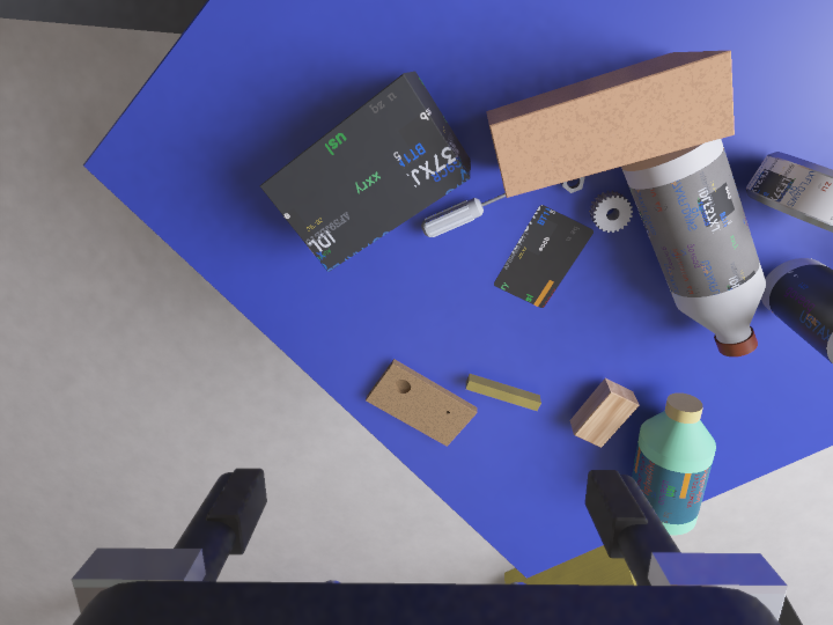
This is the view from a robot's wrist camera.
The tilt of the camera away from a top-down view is 27 degrees.
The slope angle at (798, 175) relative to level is 56 degrees.
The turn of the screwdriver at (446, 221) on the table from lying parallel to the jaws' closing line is 25 degrees.
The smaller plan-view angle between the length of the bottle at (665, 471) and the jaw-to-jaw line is 87 degrees.
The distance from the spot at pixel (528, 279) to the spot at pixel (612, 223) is 9cm.
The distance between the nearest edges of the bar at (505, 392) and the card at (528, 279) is 9cm.
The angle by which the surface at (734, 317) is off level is 28 degrees.
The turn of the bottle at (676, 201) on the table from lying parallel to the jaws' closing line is 60 degrees.
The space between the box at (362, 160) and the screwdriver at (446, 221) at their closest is 2cm.
